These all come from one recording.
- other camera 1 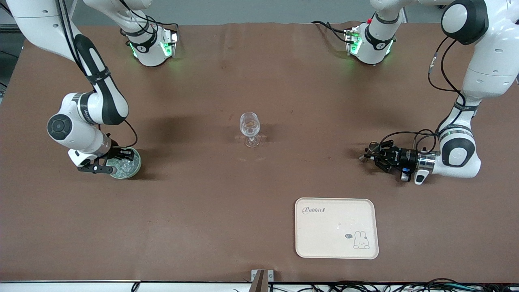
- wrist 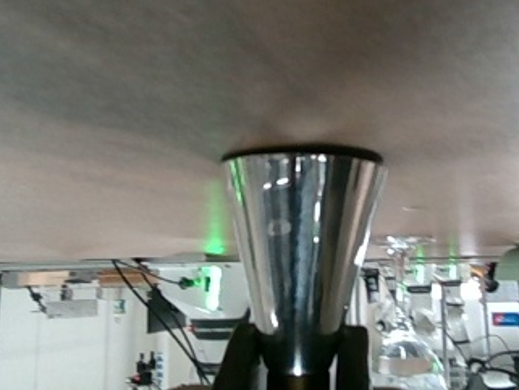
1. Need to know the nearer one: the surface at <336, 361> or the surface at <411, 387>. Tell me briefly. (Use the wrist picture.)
the surface at <336, 361>
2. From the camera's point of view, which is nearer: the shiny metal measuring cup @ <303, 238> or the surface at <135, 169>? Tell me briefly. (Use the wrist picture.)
The shiny metal measuring cup @ <303, 238> is nearer.
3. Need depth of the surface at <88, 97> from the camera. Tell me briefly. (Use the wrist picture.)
Roughly 9.9 cm from the viewpoint.
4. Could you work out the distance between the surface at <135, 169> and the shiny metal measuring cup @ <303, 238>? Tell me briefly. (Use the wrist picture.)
Somewhere around 5.4 cm.
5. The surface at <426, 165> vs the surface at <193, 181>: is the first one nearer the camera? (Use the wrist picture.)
yes
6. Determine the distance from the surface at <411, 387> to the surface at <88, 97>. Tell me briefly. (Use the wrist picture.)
About 54.1 cm apart.
